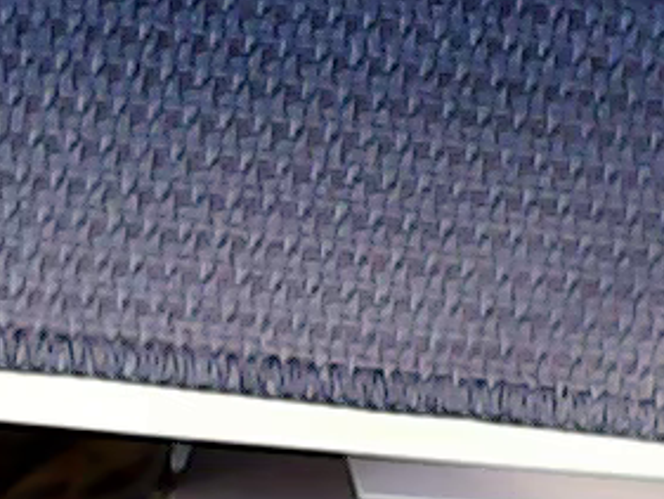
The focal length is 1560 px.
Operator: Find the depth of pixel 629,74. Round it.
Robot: 0.28 meters.
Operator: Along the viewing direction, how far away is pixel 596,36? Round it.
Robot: Around 0.28 meters.
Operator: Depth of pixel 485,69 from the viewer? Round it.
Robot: I'd estimate 0.28 meters.
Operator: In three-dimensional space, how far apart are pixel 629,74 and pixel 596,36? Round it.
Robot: 0.01 meters
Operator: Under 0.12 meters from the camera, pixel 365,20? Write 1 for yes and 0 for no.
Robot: 0
